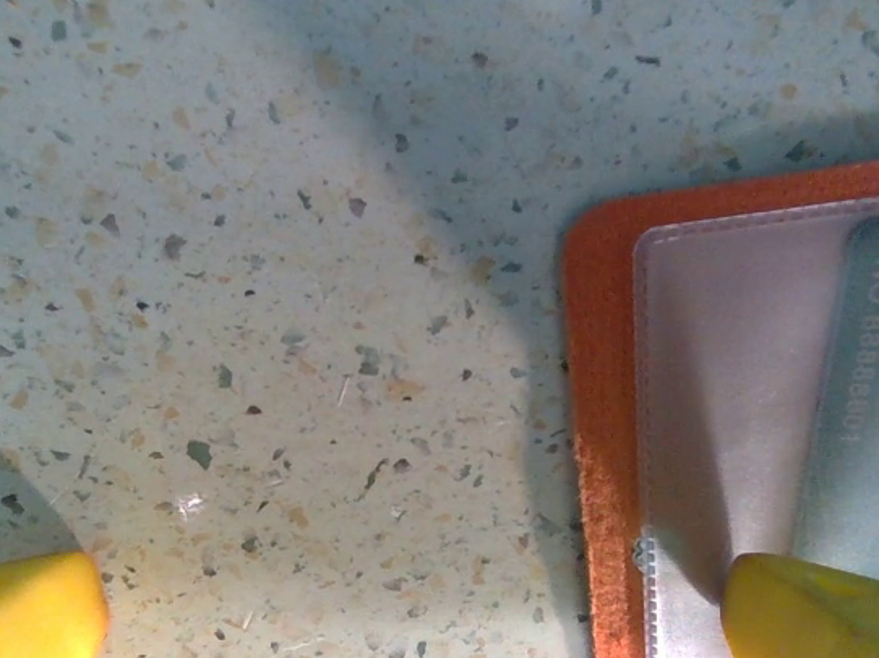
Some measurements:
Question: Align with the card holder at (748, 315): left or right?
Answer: Right

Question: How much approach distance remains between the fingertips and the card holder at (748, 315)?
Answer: Approx. 1.4 centimeters

